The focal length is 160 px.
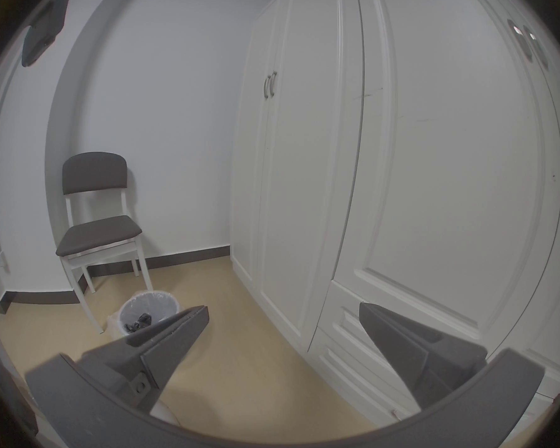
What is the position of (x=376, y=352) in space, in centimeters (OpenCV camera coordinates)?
(22.9, 30.4, 28.4)

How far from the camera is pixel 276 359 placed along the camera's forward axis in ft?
1.784

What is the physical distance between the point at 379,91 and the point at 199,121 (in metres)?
1.066

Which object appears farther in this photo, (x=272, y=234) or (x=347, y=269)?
(x=272, y=234)

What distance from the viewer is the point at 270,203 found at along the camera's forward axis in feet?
1.992

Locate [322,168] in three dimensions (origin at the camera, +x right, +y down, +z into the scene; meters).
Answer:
(0.106, -0.139, 0.389)

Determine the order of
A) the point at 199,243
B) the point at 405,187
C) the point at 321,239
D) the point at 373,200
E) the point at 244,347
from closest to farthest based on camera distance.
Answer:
the point at 405,187
the point at 373,200
the point at 321,239
the point at 244,347
the point at 199,243

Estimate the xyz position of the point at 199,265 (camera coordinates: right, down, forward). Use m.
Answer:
(-0.614, 0.314, 1.141)

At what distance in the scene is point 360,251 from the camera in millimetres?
322

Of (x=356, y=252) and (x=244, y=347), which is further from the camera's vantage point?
(x=244, y=347)

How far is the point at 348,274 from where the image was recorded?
0.350 metres

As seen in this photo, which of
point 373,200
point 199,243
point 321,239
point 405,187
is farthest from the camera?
point 199,243

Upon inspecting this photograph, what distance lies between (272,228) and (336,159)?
13.74 inches

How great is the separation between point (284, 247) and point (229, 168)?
0.836 m

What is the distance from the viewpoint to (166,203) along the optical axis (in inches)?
37.11

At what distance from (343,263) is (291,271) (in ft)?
0.710

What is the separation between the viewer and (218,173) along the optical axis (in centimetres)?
108.6

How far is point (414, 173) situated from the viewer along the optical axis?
21.8 cm

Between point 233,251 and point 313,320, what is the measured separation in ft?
2.381

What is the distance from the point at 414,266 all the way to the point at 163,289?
116.6cm

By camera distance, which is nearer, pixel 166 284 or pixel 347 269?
pixel 347 269

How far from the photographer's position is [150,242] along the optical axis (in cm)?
93.8

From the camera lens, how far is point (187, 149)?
91.3 cm
